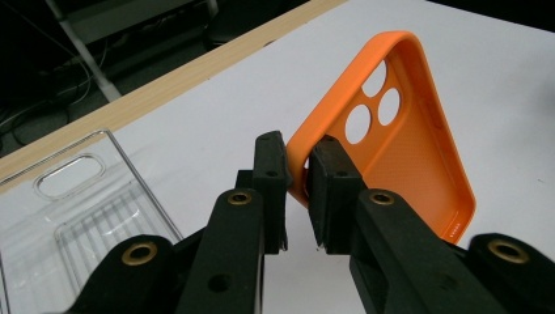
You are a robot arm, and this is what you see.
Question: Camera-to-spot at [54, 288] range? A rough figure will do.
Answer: Close to 23 centimeters.

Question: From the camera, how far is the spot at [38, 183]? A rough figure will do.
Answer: 24 centimeters from the camera.

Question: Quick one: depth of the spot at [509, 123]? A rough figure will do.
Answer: Somewhere near 30 centimeters.

